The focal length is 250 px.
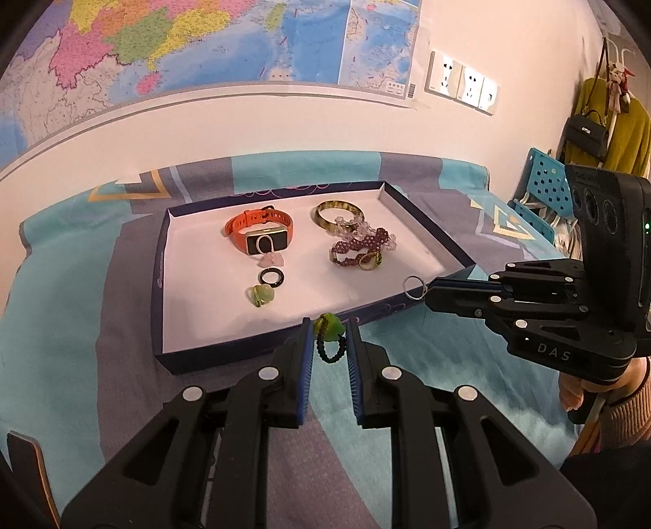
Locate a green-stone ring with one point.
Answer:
(328, 326)

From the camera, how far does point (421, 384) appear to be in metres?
0.071

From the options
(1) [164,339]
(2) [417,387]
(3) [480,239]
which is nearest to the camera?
(2) [417,387]

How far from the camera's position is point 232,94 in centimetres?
26.8

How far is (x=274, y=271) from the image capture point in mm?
228

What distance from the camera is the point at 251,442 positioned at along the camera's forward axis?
0.049m

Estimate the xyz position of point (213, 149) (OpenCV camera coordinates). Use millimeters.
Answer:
(-166, -164, 311)

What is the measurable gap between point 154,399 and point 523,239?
1.820ft

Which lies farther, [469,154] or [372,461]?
[469,154]

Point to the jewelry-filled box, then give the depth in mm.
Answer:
(161, 293), 167 mm

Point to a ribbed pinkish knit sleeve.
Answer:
(627, 411)

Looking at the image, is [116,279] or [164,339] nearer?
[164,339]

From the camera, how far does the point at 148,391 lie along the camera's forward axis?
0.128 metres

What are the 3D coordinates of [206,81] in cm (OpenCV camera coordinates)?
(-16.0, -24.0, 23.8)

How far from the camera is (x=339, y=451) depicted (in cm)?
12.6

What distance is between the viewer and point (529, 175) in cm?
64.9

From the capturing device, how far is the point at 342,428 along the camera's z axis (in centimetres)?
13.8

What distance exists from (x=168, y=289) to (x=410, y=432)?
222mm

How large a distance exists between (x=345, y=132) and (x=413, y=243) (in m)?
0.223

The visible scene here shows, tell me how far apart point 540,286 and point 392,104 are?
1.243 feet
